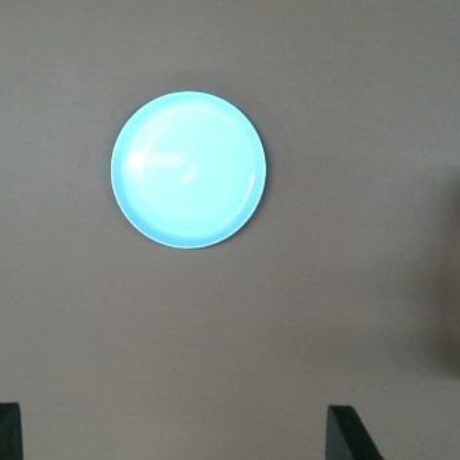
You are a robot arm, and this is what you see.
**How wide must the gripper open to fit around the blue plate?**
Roughly 18.5 cm

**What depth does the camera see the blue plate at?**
Roughly 63.1 cm

